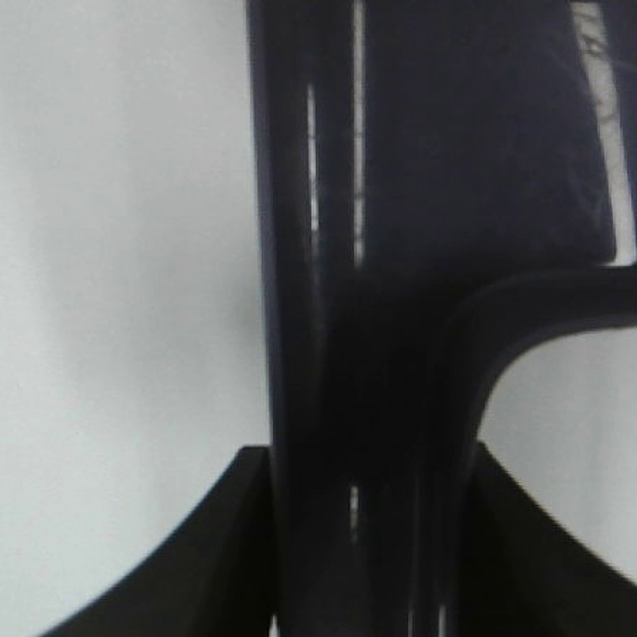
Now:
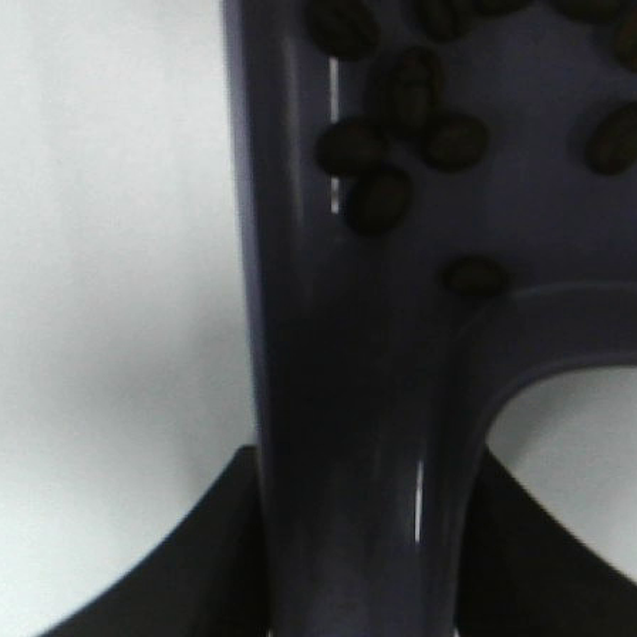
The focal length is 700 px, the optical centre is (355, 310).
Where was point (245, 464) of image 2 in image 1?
on the gripper
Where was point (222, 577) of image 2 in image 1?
on the gripper
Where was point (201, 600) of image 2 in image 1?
on the gripper
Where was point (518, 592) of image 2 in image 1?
on the gripper
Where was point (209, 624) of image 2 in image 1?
on the gripper
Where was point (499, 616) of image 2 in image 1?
on the gripper
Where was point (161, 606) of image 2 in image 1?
on the gripper
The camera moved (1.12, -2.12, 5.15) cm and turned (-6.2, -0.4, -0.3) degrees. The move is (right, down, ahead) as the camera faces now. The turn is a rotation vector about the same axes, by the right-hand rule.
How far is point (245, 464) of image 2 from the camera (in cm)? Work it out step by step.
Same point in image 1: it moves with the camera, so can't triangulate
Estimated depth: about 10.7 cm
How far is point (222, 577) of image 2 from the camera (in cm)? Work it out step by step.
Same point in image 1: it moves with the camera, so can't triangulate
Estimated depth: about 8.2 cm
